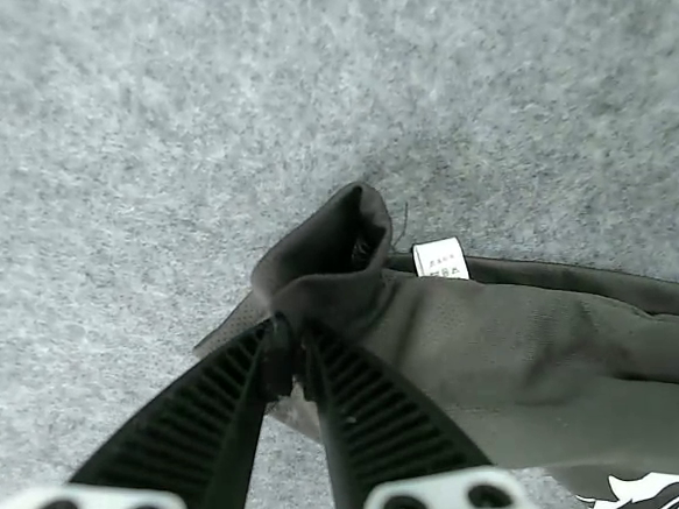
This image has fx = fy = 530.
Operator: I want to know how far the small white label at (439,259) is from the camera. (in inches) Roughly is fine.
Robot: approximately 6in
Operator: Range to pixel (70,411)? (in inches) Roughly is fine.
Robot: approximately 7in
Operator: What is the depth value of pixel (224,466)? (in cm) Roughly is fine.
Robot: approximately 9cm
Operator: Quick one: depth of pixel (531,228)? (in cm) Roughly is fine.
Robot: approximately 16cm
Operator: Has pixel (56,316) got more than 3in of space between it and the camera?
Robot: yes
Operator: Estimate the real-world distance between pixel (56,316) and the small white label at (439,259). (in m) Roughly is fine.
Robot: approximately 0.12m
